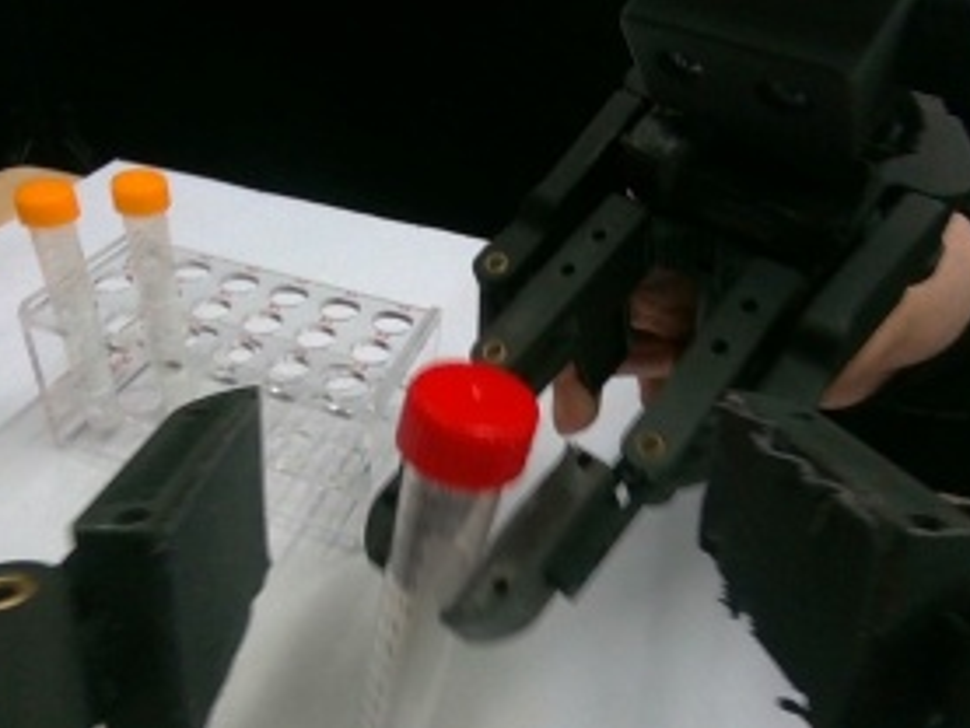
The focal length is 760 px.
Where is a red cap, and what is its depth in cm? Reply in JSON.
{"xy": [470, 411], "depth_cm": 11.7}
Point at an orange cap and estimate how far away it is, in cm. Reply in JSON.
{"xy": [141, 183], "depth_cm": 28.8}
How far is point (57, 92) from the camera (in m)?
1.353
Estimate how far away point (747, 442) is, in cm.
8.8
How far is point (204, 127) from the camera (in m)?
1.207
